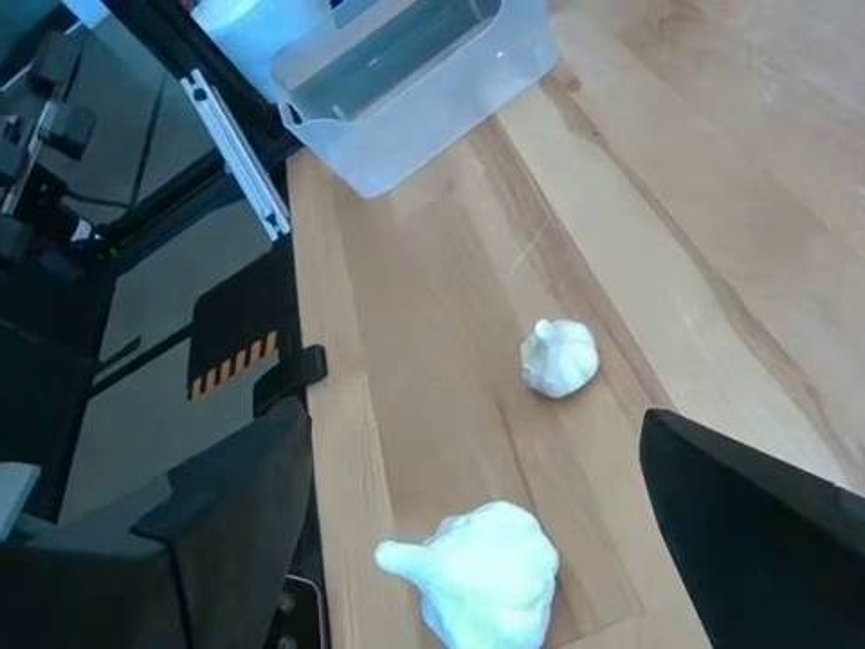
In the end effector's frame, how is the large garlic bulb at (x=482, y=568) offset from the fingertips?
In gripper coordinates, the offset from the fingertips to the large garlic bulb at (x=482, y=568) is 0.7 cm to the right, 9.4 cm down and 6.5 cm forward.
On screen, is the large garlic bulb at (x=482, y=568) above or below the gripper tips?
The large garlic bulb at (x=482, y=568) appears below the gripper tips in the image.
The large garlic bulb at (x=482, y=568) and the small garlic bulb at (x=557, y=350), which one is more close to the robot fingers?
It's the large garlic bulb that's closer.
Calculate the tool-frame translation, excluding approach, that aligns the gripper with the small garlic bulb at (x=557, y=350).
You'd move 4.6 cm to the right and 4.5 cm down.
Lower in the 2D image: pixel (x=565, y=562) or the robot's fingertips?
Pixel (x=565, y=562) is lower in the 2D image.
